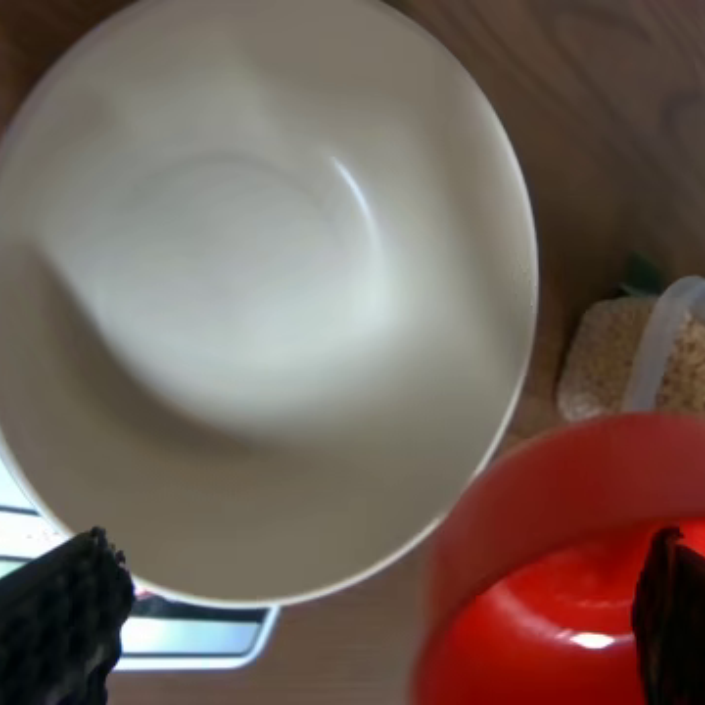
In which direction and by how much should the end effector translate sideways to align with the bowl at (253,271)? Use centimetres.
Probably 4.7 centimetres to the left.
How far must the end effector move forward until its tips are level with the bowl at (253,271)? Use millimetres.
Roughly 145 millimetres ahead of the tips.
